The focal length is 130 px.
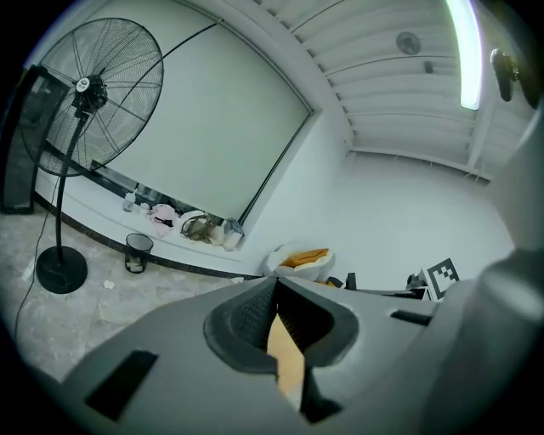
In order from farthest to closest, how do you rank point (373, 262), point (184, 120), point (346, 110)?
point (346, 110)
point (373, 262)
point (184, 120)

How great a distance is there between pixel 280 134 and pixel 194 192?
1.23m

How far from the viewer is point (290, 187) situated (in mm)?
1525

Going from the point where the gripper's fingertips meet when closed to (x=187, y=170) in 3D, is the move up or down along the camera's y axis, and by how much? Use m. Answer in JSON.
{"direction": "up", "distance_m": 0.477}

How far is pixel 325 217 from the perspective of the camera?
194.4 cm

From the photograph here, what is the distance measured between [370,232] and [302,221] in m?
0.94

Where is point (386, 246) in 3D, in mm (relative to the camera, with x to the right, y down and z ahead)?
(1359, 391, 1231)

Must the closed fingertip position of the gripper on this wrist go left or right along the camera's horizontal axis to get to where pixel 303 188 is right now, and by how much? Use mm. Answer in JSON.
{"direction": "right", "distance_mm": 395}

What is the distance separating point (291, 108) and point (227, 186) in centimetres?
132.6

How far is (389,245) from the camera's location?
121.0 cm

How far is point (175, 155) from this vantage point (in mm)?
951

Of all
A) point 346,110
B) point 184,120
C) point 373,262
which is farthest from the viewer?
point 346,110

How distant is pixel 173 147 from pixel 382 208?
2.46 metres

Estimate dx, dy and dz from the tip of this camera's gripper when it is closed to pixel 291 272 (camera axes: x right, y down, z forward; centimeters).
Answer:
(17.6, 52.1, 109.1)

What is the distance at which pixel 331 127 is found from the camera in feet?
5.15

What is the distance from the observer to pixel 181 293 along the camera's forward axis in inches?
33.64

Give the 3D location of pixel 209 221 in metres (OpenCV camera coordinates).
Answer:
(-0.641, 0.069, 1.212)

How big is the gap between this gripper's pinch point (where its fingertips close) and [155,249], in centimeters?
135.2

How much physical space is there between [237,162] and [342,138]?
5.743 feet

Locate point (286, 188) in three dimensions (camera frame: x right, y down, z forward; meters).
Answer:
(0.160, -0.313, 1.503)

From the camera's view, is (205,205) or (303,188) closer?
(205,205)

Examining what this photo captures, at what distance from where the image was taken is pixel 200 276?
46.78 inches

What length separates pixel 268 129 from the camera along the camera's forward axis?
4.465 ft

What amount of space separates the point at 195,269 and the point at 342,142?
2722mm

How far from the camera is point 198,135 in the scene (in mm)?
999

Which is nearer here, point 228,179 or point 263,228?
point 228,179

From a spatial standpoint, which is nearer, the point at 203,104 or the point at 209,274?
the point at 203,104
